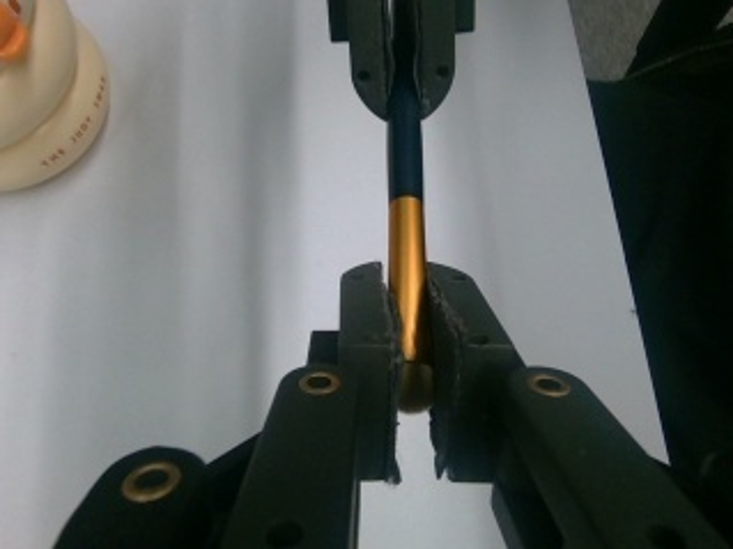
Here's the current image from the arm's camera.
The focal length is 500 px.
Guess how far the spot at pixel (302, 421) is from the lens.
A: 123mm B: 65mm
Answer: B
quick check: the spot at pixel (548, 249) or the spot at pixel (380, 407) closer to cam?
A: the spot at pixel (548, 249) B: the spot at pixel (380, 407)
Answer: B
Looking from the camera, how much further away is the spot at pixel (86, 295) than the spot at pixel (410, 136)?
A: 124mm B: 65mm
Answer: A
The spot at pixel (410, 469) vs the spot at pixel (449, 428), which is nearer the lens?
A: the spot at pixel (449, 428) B: the spot at pixel (410, 469)
Answer: A
